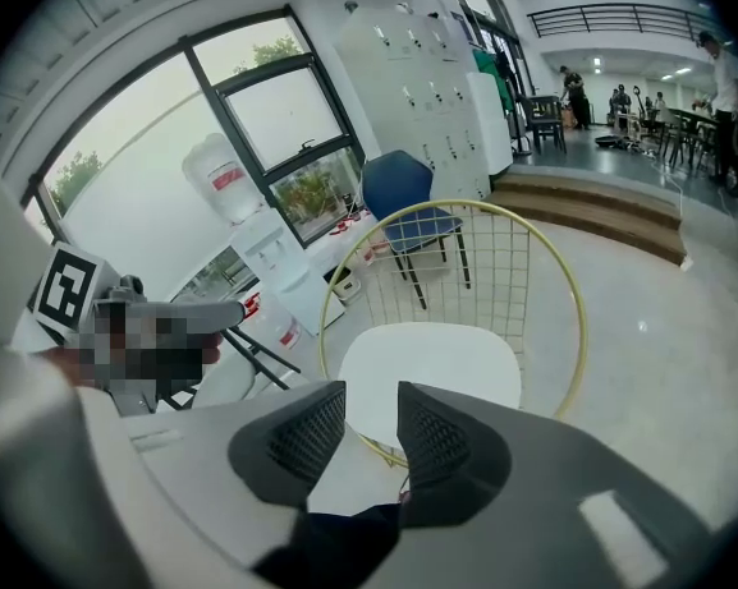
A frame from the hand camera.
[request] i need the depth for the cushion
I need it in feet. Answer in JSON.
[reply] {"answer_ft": 1.3}
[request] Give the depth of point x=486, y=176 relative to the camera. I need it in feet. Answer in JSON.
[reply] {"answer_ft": 5.0}
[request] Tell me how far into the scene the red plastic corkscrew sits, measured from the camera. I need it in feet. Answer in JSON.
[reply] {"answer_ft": null}
